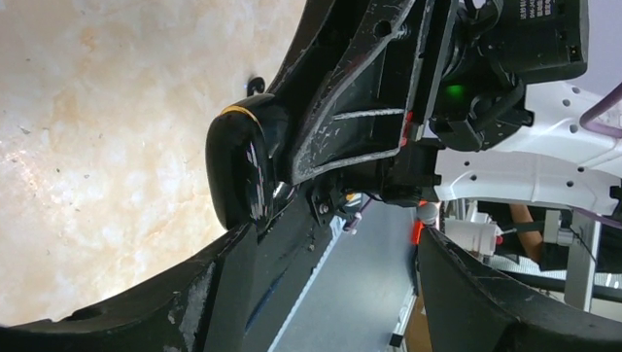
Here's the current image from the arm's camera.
The camera depth at the point at x=468, y=346 is nine centimetres.
Comparing the point at x=307, y=35 with the point at x=98, y=46, the object at greater depth is the point at x=98, y=46.
Between the point at x=566, y=17 and the point at x=195, y=136, the one more in the foreground is the point at x=566, y=17.
In camera coordinates, the point at x=565, y=199 has a depth of forty-five centimetres.
From the viewpoint of this photo, the point at x=264, y=258 is forty-seven centimetres away.
